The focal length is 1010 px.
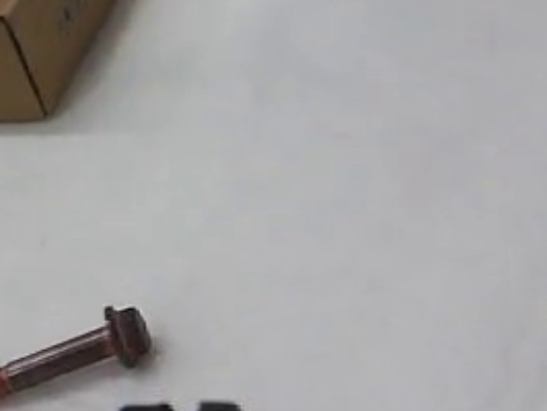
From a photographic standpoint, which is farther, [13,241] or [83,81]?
[83,81]

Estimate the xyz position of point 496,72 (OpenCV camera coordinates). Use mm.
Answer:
(83, -50, 387)

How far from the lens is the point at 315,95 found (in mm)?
398

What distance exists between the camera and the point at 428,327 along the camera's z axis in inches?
11.91

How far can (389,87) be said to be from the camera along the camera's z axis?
394mm

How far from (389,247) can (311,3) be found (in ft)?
0.52

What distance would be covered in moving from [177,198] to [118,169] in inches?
1.34

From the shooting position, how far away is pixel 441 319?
0.30 metres

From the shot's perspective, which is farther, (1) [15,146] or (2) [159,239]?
(1) [15,146]

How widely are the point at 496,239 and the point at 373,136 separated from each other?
0.07m

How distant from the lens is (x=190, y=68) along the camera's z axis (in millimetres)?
430

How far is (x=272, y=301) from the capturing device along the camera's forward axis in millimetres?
321

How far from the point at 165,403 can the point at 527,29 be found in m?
0.21

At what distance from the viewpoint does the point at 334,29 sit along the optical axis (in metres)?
0.43

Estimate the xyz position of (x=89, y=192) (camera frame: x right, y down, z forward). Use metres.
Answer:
(-0.071, -0.005, 0.381)

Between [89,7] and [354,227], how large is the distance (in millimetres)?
192

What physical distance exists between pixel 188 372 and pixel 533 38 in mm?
195

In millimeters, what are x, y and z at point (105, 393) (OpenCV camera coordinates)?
(-51, 58, 305)

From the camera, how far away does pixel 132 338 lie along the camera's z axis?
306 millimetres

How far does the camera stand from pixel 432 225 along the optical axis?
33.4 centimetres
